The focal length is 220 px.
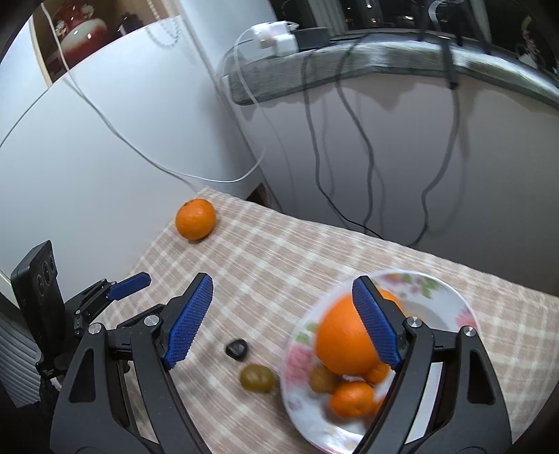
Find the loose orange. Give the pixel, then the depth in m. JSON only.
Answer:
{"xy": [195, 218], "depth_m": 0.316}

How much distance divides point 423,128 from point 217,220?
0.369 meters

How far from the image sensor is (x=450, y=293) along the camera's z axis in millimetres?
139

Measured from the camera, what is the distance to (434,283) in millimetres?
152

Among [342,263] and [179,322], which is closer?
[179,322]

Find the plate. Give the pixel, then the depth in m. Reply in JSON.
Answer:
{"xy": [437, 290], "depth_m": 0.149}

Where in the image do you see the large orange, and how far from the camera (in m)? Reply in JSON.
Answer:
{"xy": [344, 337], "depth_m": 0.127}

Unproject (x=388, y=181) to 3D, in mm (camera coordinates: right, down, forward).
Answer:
(204, -74, 369)

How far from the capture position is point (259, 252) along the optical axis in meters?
0.284

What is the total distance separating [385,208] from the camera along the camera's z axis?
0.422m

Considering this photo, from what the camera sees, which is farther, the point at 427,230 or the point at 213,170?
the point at 213,170

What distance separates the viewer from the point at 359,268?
8.90 inches

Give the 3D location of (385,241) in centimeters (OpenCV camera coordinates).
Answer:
(12.7, 2.5, 23.8)

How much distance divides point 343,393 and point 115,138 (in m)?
0.474

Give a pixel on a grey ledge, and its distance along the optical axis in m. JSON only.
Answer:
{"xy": [349, 63], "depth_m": 0.231}

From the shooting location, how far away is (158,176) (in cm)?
37.7

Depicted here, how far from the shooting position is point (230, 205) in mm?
377

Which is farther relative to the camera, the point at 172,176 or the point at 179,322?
the point at 172,176

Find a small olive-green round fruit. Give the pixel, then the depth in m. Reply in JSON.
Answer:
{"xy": [257, 377], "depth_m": 0.157}

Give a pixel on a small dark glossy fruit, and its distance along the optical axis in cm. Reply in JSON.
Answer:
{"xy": [237, 348], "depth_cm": 19.0}

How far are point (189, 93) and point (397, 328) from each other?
495mm

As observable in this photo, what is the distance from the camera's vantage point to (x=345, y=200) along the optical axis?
48.4 cm

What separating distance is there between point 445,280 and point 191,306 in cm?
23.6
